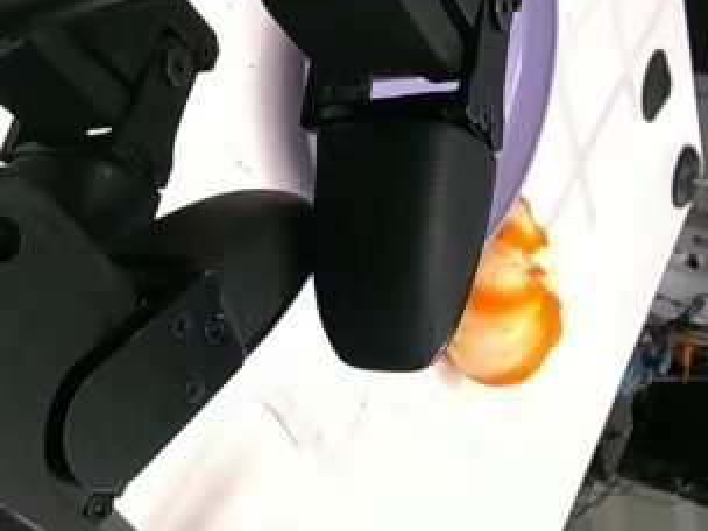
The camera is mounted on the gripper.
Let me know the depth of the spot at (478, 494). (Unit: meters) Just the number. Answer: 0.599
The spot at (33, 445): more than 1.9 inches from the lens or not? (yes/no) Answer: Yes.
